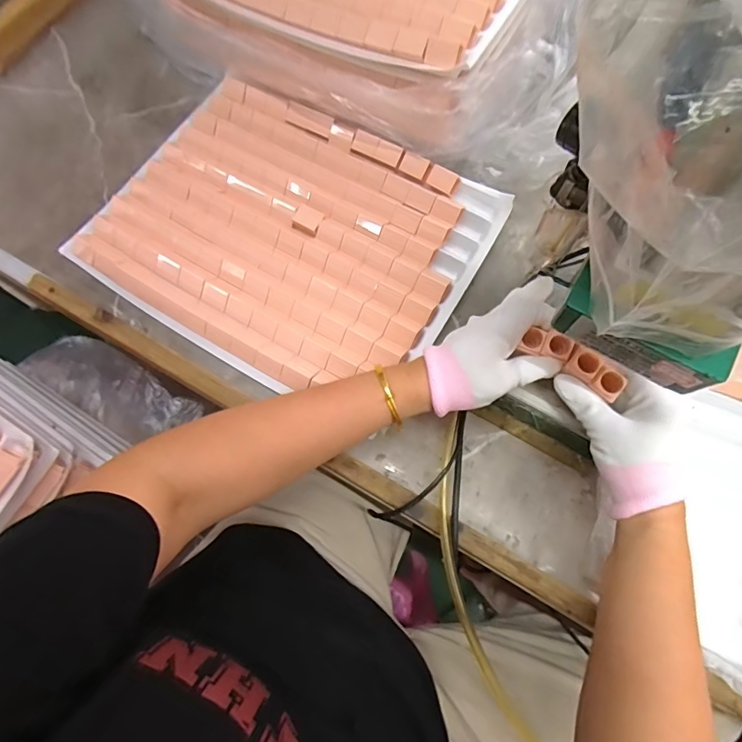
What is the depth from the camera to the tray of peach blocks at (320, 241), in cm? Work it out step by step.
Opposite edges: (153, 152), (442, 328)
Actual size across the view: about 36.9 cm
Size in pixels = sqrt((442 - 153)^2 + (328 - 152)^2) = 338 px
Focal length: about 460 px
Depth = focal length * actual size / size in pixels = 460 * 36.9 / 338 = 50.2 cm
